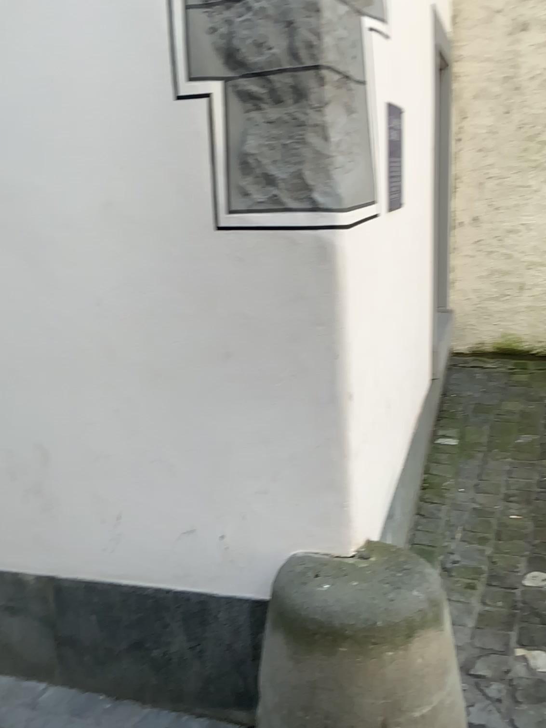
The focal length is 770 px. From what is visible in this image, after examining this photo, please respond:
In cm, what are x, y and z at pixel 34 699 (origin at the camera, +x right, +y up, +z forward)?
(-65, -92, 213)

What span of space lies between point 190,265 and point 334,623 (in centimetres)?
81

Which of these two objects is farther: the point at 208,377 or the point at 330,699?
the point at 208,377

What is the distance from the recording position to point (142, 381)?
1842mm

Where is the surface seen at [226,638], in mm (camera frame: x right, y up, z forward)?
(-114, -664, 1890)

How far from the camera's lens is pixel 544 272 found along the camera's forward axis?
4.44 metres

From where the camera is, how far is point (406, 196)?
2.29 metres

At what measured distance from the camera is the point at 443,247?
4.08 meters

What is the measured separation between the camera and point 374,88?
1.88 meters

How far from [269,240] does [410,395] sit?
0.96 m

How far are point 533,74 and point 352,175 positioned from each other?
3040 millimetres

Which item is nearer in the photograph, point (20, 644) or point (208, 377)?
point (208, 377)

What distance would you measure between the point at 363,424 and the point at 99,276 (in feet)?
2.34

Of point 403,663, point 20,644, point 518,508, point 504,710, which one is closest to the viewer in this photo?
point 403,663

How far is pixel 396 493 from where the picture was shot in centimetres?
270

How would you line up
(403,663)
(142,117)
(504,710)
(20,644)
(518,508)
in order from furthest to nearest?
(518,508), (20,644), (504,710), (142,117), (403,663)

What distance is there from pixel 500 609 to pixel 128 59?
1.77 meters

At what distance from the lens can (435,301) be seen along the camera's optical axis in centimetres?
389

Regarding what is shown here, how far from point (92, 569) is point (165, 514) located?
0.30 metres

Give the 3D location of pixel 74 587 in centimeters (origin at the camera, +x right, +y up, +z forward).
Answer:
(-53, -60, 208)

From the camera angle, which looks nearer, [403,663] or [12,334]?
[403,663]

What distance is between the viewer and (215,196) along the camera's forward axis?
1.65 metres

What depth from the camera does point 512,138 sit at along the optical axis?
4350 millimetres
